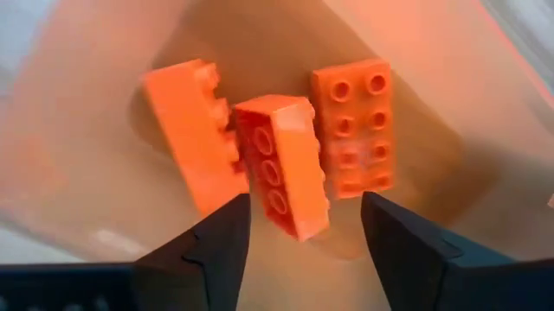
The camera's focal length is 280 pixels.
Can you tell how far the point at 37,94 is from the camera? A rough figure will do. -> 13 centimetres
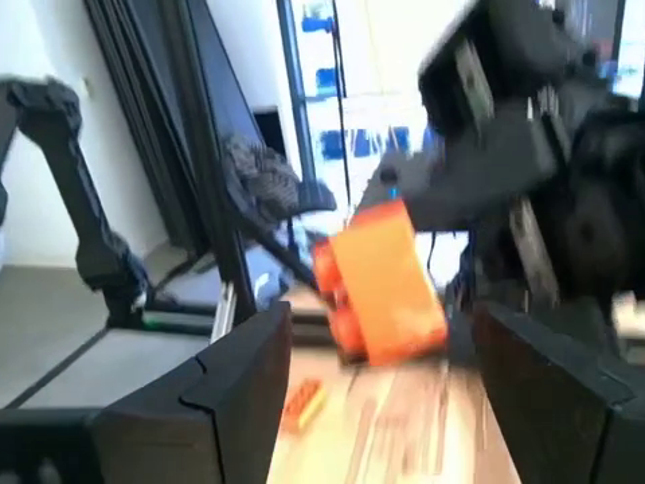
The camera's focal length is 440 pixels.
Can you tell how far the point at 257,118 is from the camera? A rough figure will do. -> 363 centimetres
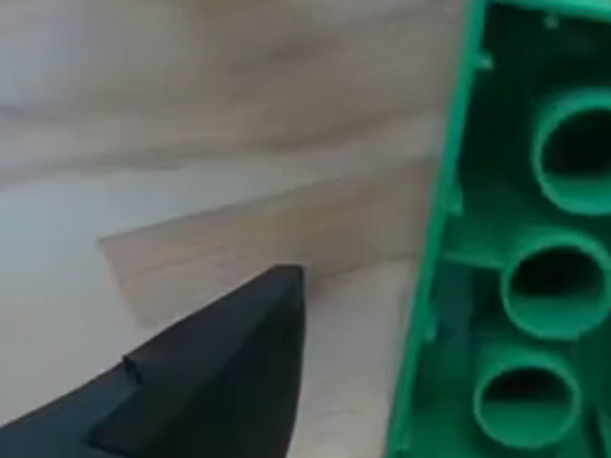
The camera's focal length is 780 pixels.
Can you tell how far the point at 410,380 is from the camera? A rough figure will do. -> 9 centimetres
